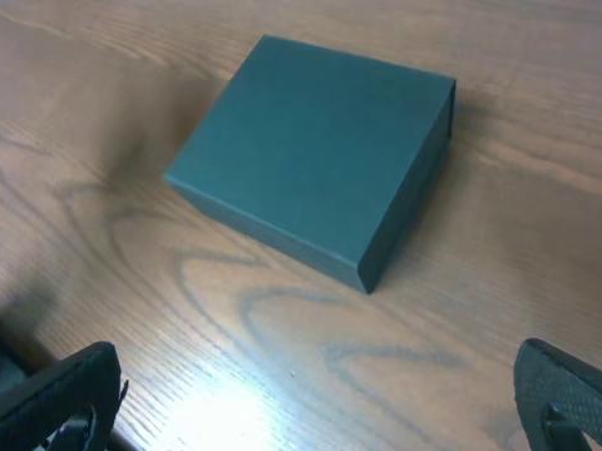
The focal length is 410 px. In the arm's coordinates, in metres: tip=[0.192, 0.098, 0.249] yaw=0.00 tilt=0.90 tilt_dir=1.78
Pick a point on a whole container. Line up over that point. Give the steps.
Whole container: at (309, 158)
Spot straight below the gripper: (396, 402)
Offset right in the picture ≈ -0.049 m
Offset up in the picture ≈ 0.183 m
Picture right, in the arm's axes = (cos(yaw), sin(yaw)) = (cos(0.00), sin(0.00)) = (1.000, 0.000)
Picture up, in the arm's axes = (-sin(yaw), cos(yaw)) = (0.000, 1.000)
Move = offset right × picture right + offset up × picture up = -0.049 × (1.000, 0.000) + 0.183 × (0.000, 1.000) = (-0.049, 0.183) m
Goal = tip + move = (0.192, 0.098) + (-0.049, 0.183) = (0.143, 0.281) m
Length of the move = √((-0.049)² + 0.183²) = 0.189 m
Lined up before moving (within 0.02 m)? 0.189 ≥ 0.02, so no
